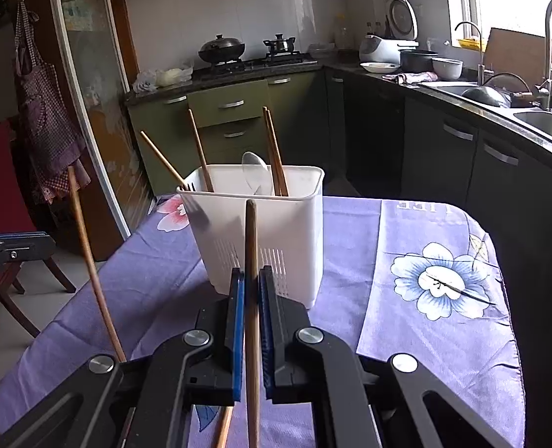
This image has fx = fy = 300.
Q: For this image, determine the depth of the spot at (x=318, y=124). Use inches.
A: 77.1in
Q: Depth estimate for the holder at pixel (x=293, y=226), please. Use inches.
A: 11.1in
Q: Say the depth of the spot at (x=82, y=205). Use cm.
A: 138.9cm
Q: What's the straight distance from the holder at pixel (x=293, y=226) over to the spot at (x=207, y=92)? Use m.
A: 1.602m
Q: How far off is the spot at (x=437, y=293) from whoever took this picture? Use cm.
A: 34.6cm
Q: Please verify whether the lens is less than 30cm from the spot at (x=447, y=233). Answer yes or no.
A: no
